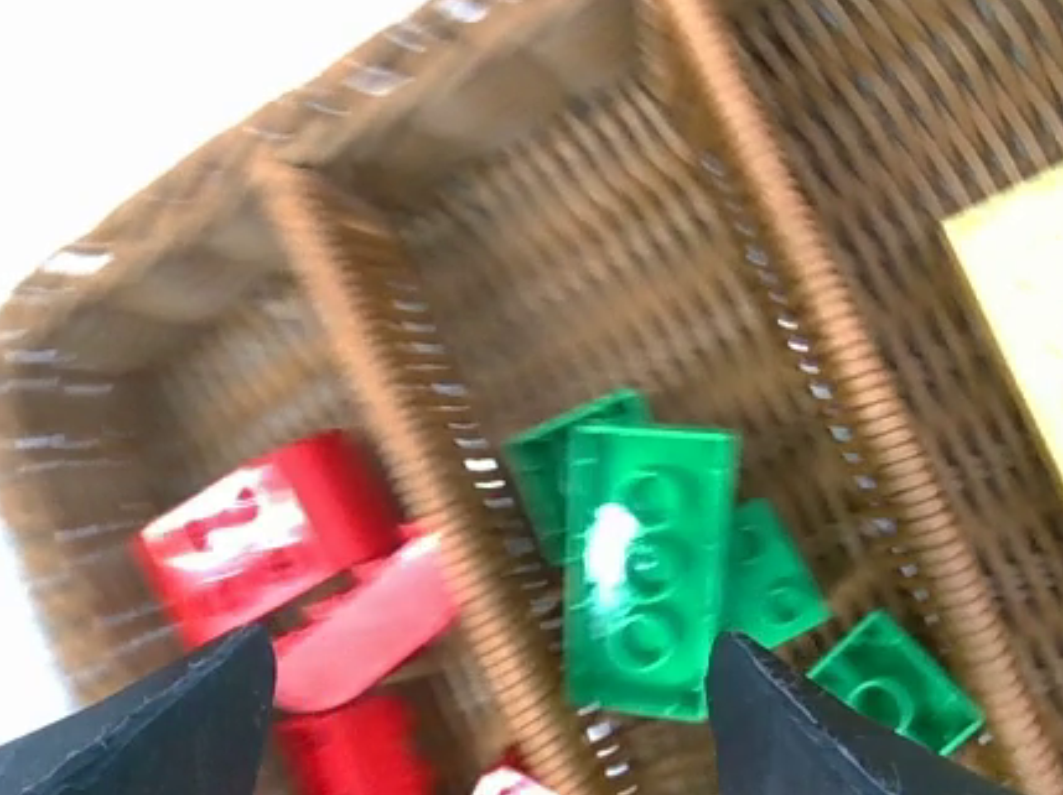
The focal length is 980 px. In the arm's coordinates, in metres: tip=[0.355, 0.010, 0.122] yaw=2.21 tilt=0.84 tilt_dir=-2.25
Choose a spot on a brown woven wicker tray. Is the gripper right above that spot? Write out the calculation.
Brown woven wicker tray: at (662, 172)
Spot straight below the gripper: (586, 592)
Error right in the picture ≈ 0.013 m
Error up in the picture ≈ 0.099 m
Picture right, in the arm's axes = (cos(yaw), sin(yaw)) = (cos(2.21), sin(2.21)) = (-0.597, 0.803)
Picture up, in the arm's axes = (-sin(yaw), cos(yaw)) = (-0.803, -0.597)
Move = error right × picture right + error up × picture up = 0.013 × (-0.597, 0.803) + 0.099 × (-0.803, -0.597) = (-0.087, -0.049) m
Goal = tip + move = (0.355, 0.010) + (-0.087, -0.049) = (0.268, -0.039) m
Length of the move = √((-0.087)² + (-0.049)²) = 0.100 m
Lined up (within 0.02 m)? 0.100 ≥ 0.02, so no
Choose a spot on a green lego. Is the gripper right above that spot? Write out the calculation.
Green lego: at (645, 486)
Spot straight below the gripper: (586, 592)
Error right in the picture ≈ 0.013 m
Error up in the picture ≈ 0.024 m
Picture right, in the arm's axes = (cos(yaw), sin(yaw)) = (cos(2.21), sin(2.21)) = (-0.597, 0.803)
Picture up, in the arm's axes = (-sin(yaw), cos(yaw)) = (-0.803, -0.597)
Move = error right × picture right + error up × picture up = 0.013 × (-0.597, 0.803) + 0.024 × (-0.803, -0.597) = (-0.027, -0.004) m
Goal = tip + move = (0.355, 0.010) + (-0.027, -0.004) = (0.328, 0.006) m
Length of the move = √((-0.027)² + (-0.004)²) = 0.027 m
Lined up (within 0.02 m)? 0.027 ≥ 0.02, so no
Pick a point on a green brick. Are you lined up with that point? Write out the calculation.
Green brick: at (774, 598)
Spot straight below the gripper: (586, 592)
Error right in the picture ≈ 0.040 m
Error up in the picture ≈ -0.001 m
Picture right, in the arm's axes = (cos(yaw), sin(yaw)) = (cos(2.21), sin(2.21)) = (-0.597, 0.803)
Picture up, in the arm's axes = (-sin(yaw), cos(yaw)) = (-0.803, -0.597)
Move = error right × picture right + error up × picture up = 0.040 × (-0.597, 0.803) + (-0.001) × (-0.803, -0.597) = (-0.023, 0.033) m
Goal = tip + move = (0.355, 0.010) + (-0.023, 0.033) = (0.332, 0.043) m
Length of the move = √((-0.023)² + 0.033²) = 0.040 m
Lined up (within 0.02 m)? 0.040 ≥ 0.02, so no
